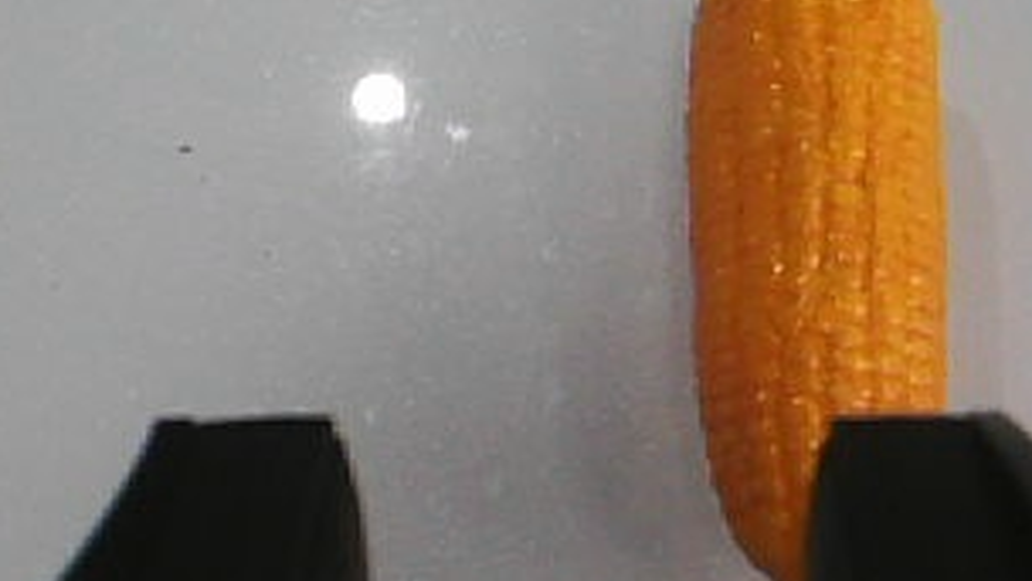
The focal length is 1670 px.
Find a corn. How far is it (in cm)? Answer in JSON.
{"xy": [813, 49], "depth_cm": 32.1}
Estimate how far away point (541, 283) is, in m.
0.35
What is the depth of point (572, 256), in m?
0.36
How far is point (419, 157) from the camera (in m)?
0.37
